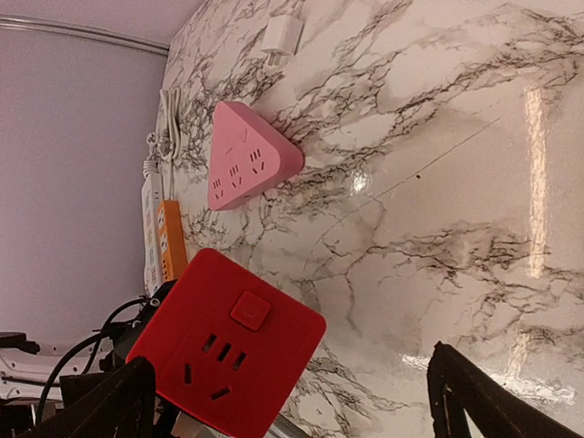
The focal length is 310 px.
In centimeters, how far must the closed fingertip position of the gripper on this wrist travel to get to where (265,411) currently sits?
2.3

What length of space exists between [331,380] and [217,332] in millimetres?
191

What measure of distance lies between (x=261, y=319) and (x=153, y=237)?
1.800 ft

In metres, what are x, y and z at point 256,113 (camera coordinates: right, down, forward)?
(-0.031, -0.115, 0.338)

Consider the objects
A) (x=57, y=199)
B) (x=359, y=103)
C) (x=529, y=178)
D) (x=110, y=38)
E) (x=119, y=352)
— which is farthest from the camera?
(x=110, y=38)

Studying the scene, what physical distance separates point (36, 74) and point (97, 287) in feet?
2.015

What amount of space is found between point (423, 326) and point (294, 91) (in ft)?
0.848

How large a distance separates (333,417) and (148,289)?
24.39 inches

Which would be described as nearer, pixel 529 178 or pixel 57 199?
pixel 529 178

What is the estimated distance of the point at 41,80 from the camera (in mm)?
620

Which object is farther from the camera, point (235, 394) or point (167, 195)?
point (167, 195)

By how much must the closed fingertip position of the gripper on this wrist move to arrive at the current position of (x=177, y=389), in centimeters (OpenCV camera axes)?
(-4.0, 1.1, 0.5)

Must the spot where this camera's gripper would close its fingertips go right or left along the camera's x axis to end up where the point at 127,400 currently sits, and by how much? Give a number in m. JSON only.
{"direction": "left", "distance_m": 0.047}

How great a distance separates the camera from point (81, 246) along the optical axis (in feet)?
2.342

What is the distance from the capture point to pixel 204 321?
0.365 feet

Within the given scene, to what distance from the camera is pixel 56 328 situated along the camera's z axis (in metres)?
0.654

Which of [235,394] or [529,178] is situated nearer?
[235,394]

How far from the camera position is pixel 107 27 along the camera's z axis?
682mm

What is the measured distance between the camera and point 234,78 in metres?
0.428

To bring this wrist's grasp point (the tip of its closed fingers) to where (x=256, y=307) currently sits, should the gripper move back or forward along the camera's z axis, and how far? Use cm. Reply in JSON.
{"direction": "forward", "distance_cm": 2.2}

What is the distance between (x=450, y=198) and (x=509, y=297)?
7.5cm

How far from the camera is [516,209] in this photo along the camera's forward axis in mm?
152

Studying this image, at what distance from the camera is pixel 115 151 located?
2.525 feet

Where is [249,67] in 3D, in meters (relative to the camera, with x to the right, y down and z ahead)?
(-0.048, -0.204, 0.399)

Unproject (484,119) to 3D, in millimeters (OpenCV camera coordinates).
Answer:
(128, -62, 167)

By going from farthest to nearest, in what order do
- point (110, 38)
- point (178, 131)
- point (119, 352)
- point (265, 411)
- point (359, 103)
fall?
point (110, 38) → point (178, 131) → point (359, 103) → point (119, 352) → point (265, 411)

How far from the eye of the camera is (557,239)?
130 mm
